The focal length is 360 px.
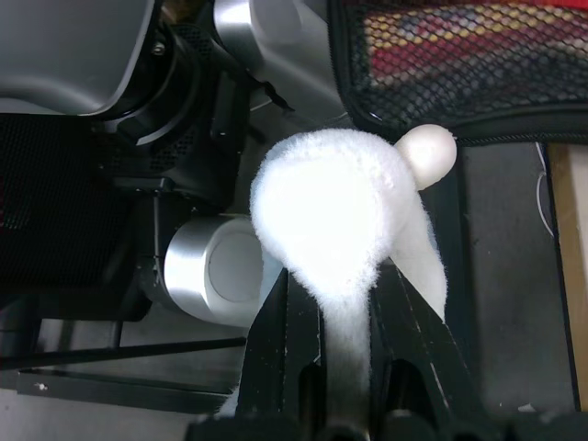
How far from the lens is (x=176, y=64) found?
226 millimetres

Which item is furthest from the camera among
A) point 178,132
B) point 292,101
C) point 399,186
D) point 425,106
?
point 292,101

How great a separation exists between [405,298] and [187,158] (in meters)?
0.210

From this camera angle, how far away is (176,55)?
0.225m

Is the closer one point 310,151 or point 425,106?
point 310,151

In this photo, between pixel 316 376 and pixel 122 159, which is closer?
pixel 316 376

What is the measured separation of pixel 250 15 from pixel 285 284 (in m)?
0.267

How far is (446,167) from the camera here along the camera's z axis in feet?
0.334

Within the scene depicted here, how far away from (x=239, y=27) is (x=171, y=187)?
13.8cm

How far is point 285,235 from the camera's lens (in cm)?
7.6

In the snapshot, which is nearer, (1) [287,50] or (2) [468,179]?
(1) [287,50]

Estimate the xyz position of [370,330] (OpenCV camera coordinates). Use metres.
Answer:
(0.016, 0.021, 0.071)

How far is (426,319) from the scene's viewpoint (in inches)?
2.66

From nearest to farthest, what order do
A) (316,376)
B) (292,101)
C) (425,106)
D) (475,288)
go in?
(316,376), (425,106), (292,101), (475,288)

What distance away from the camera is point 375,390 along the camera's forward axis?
2.64 inches

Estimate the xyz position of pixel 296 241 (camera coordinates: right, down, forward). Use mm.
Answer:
(1, 4, 75)

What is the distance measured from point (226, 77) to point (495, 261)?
0.692m

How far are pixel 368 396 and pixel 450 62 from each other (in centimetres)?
14.2

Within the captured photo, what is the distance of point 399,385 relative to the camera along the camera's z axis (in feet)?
0.207

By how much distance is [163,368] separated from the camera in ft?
3.095

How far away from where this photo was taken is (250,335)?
67 mm

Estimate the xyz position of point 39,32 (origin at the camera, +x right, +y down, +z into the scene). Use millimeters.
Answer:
(-95, -72, 135)

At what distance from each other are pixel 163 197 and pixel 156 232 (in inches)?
1.04
